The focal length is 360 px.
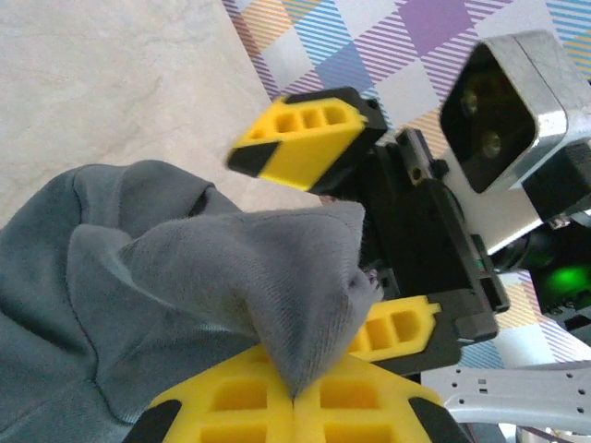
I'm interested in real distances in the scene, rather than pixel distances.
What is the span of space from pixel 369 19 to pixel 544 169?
606 millimetres

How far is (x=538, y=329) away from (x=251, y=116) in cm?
64.1

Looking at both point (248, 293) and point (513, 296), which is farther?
point (513, 296)

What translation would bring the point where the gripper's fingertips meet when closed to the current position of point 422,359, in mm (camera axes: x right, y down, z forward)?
(45, 12, 33)

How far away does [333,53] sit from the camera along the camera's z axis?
667 millimetres

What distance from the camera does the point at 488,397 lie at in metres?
0.400

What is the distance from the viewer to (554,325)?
2.096ft

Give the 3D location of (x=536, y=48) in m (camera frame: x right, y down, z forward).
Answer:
(0.076, -0.054, 0.111)

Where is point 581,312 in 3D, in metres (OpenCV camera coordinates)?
(0.169, 0.052, 0.208)

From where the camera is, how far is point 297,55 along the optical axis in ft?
2.298

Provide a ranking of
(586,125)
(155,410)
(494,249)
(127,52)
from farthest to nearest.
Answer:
(127,52) > (494,249) > (586,125) > (155,410)

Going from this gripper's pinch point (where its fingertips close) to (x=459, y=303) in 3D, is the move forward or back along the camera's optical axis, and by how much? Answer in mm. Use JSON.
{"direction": "forward", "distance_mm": 43}

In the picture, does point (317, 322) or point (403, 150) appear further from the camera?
point (403, 150)

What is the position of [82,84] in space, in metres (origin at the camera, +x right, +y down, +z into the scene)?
(-0.223, -0.148, 0.385)

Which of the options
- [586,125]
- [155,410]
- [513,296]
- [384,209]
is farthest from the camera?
[513,296]

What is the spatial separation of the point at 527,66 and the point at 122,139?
1.290 feet

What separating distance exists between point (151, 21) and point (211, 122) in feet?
0.515

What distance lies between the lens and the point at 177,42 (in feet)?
1.725

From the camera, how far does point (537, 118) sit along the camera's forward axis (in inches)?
4.08

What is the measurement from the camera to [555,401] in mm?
380

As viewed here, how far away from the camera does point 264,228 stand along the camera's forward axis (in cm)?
8.9

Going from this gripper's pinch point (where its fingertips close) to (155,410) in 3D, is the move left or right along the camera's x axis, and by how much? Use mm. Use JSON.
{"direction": "left", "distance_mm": 23}

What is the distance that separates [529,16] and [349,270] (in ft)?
2.089

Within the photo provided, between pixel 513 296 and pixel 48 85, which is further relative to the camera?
pixel 513 296

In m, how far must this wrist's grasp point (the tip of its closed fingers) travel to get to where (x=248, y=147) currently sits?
0.094

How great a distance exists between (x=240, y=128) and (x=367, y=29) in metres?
0.289

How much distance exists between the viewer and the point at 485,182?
5.11 inches
